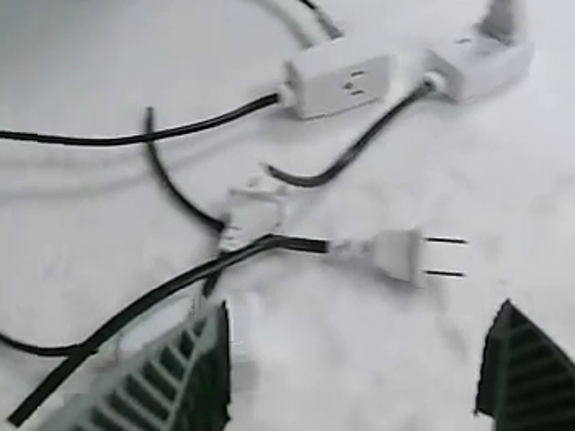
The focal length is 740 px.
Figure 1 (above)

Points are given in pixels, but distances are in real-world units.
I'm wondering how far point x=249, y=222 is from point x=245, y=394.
0.059m
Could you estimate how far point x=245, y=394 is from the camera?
0.237m
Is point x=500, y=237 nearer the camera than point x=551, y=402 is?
nope
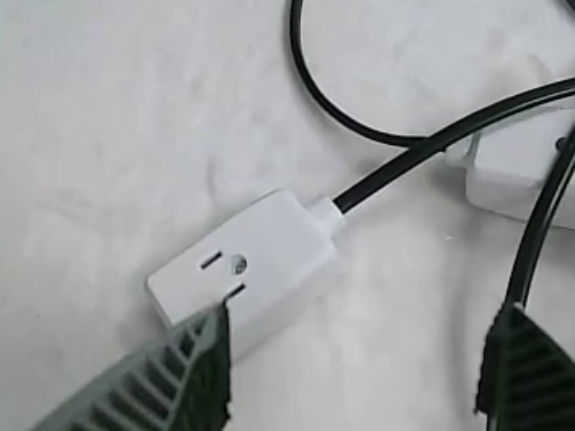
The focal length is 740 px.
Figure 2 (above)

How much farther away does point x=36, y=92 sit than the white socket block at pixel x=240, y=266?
0.047m
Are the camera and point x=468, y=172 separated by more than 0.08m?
yep
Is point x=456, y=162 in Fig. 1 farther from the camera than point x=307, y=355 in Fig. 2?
yep
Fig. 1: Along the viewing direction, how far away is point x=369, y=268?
0.262m
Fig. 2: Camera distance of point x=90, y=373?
0.191m
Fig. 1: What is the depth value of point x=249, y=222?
0.262m
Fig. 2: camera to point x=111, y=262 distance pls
0.203m
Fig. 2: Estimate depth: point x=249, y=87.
0.221m
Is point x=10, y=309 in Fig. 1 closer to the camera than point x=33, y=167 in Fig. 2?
nope
